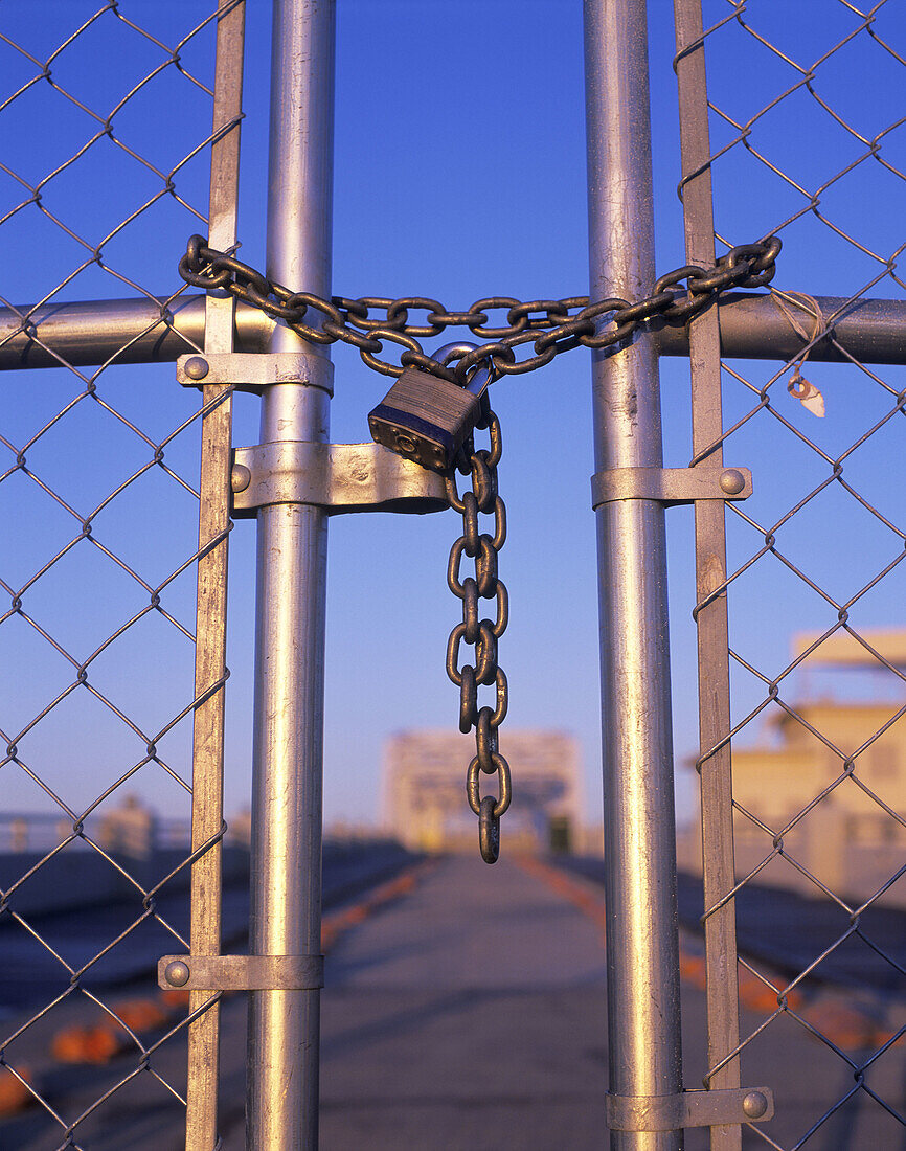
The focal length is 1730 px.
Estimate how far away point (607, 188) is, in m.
1.006
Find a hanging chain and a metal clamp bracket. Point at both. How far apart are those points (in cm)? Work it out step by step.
Hanging chain: at (483, 461), depth ≈ 96.7 cm
Metal clamp bracket: at (333, 479), depth ≈ 99.3 cm
Offset across the image ≈ 8.7 cm
Depth offset = 99.3 - 96.7 = 2.6 cm
Total distance = √(offset across the image² + depth offset²) = √(8.7² + 2.6²) = 9.1 cm
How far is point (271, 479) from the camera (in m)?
0.992
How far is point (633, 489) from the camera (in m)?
0.974
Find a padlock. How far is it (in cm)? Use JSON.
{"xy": [431, 412], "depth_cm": 95.9}
